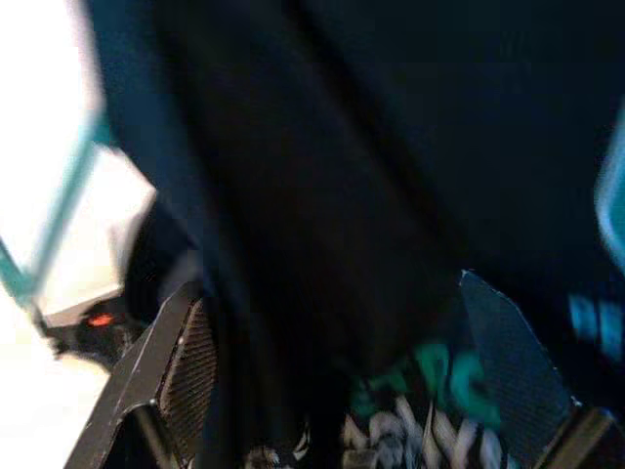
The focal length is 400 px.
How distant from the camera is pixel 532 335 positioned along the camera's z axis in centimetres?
8.1

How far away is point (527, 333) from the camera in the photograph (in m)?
0.082
